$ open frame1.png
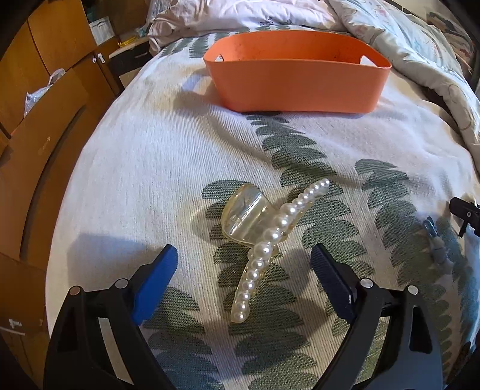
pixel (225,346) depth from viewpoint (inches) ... 3
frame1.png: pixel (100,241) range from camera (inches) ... 5
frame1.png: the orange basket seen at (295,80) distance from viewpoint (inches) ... 5
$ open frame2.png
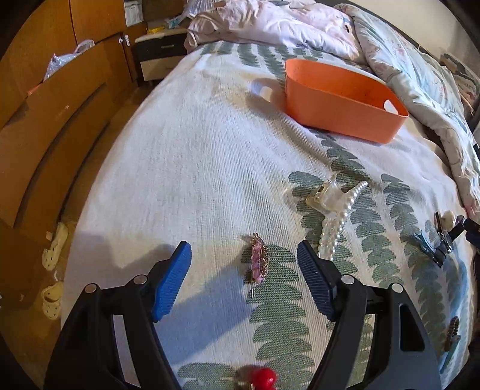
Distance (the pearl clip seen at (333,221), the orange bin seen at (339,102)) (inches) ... 6
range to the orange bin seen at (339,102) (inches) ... 7
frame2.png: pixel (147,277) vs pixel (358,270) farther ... pixel (358,270)
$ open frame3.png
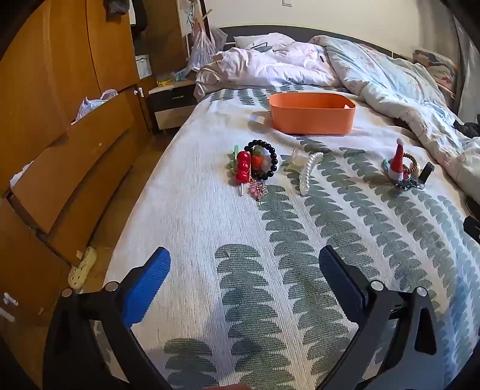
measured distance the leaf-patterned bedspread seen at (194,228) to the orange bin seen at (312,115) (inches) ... 12
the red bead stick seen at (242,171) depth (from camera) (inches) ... 10
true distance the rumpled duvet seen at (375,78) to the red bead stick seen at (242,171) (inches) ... 42
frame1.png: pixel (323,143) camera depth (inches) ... 5
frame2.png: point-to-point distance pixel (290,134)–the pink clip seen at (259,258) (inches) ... 6
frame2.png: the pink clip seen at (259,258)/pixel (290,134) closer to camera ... pink clip seen at (259,258)
